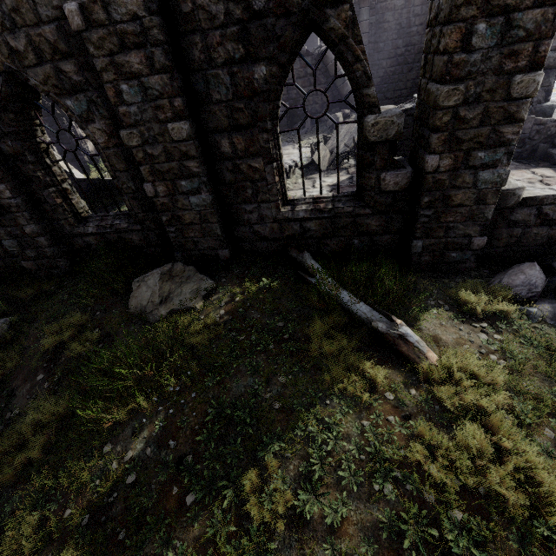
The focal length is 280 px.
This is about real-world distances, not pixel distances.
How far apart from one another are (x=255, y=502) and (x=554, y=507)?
9.43 feet

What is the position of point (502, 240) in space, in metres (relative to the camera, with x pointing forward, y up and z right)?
(5.80, 0.79, 4.69)

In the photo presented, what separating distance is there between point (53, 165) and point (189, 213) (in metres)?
3.60

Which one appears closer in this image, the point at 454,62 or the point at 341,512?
the point at 341,512

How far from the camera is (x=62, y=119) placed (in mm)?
13703

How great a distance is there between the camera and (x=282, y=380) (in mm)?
4023

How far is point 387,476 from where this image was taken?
297 centimetres

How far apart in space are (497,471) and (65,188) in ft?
30.7

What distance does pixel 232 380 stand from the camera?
14.0ft

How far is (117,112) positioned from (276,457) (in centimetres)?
599

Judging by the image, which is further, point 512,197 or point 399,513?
point 512,197

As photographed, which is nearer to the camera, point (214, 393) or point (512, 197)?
point (214, 393)

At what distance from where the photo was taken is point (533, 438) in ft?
10.5

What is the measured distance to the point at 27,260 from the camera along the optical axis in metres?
7.55

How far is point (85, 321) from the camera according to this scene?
227 inches

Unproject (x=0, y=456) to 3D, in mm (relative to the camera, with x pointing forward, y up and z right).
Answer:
(4141, -2659, -4134)

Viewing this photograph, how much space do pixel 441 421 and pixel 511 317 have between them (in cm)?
259

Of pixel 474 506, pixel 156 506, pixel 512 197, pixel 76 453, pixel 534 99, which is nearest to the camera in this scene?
pixel 474 506

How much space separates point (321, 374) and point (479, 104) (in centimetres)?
471

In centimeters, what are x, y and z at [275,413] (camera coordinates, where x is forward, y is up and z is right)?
(368, -180, -3)

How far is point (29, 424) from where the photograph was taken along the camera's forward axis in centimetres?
431

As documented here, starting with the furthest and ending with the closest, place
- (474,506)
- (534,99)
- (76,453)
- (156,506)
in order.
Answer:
(534,99) → (76,453) → (156,506) → (474,506)

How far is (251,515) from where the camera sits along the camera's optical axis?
296 centimetres
